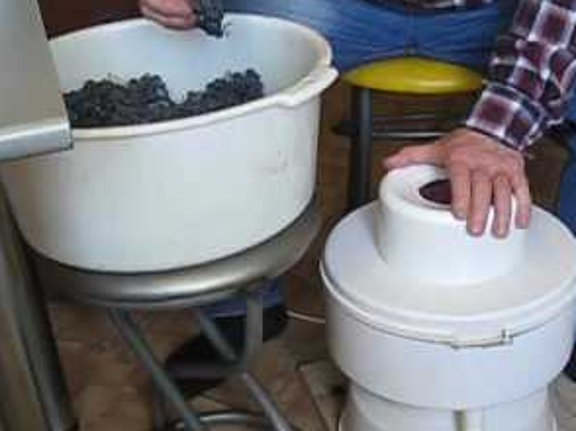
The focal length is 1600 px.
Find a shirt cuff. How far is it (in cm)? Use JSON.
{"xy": [508, 116], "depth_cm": 204.2}
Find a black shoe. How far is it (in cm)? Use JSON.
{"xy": [210, 351], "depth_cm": 242.6}
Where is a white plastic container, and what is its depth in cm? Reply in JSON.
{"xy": [177, 159], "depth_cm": 174.8}
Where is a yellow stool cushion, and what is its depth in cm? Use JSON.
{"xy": [414, 77], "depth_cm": 224.0}
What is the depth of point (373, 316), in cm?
201.7
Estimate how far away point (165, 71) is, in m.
2.088
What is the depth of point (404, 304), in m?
2.010
